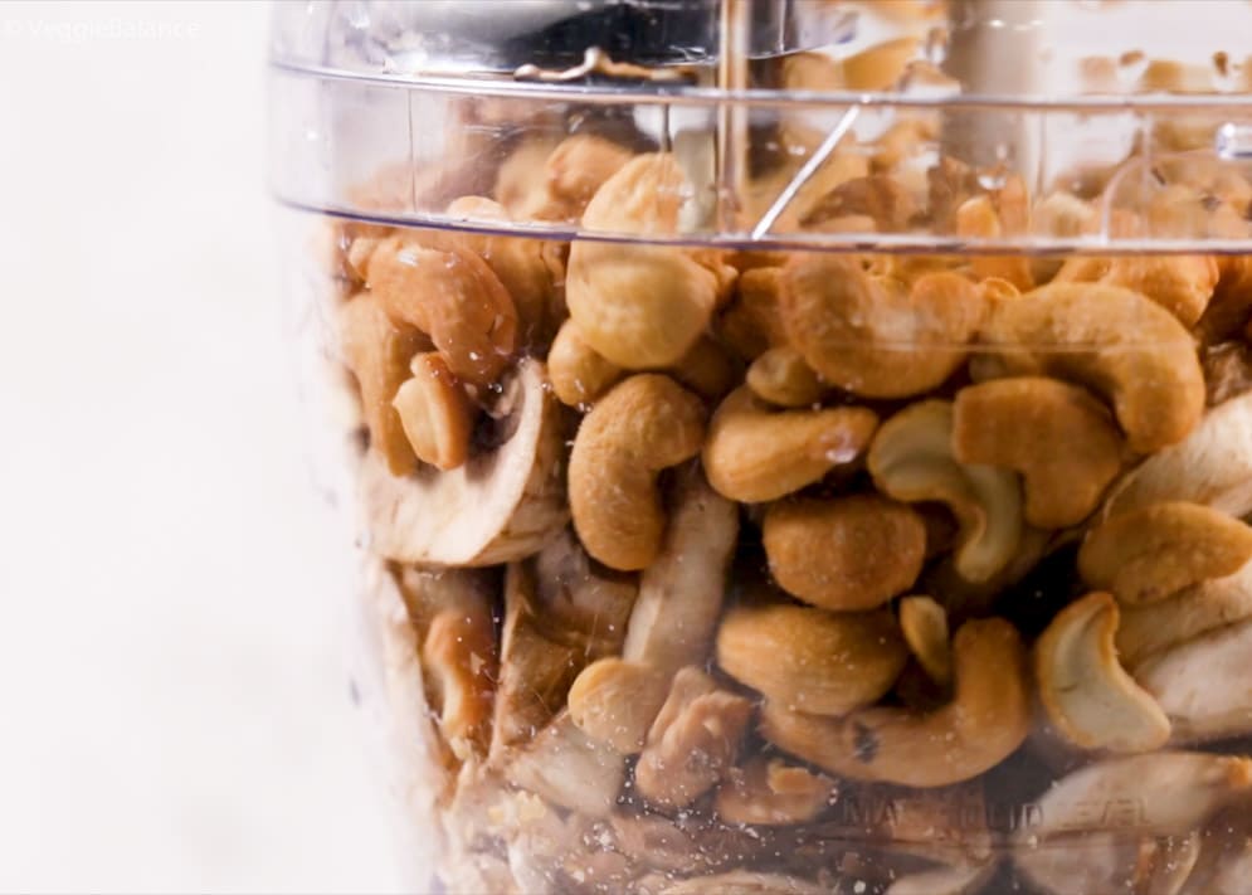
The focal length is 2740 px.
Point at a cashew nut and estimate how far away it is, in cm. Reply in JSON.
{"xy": [925, 734], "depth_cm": 28.8}
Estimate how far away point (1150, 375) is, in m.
0.284
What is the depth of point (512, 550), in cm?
30.4
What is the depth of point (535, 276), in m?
0.304
